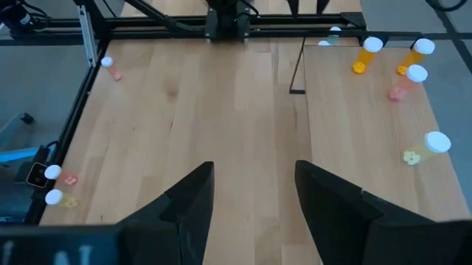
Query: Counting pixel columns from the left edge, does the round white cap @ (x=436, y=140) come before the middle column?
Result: no
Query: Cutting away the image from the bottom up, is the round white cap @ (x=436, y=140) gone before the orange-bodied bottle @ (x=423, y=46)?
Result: yes
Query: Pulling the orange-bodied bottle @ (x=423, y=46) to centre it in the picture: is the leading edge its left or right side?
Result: left
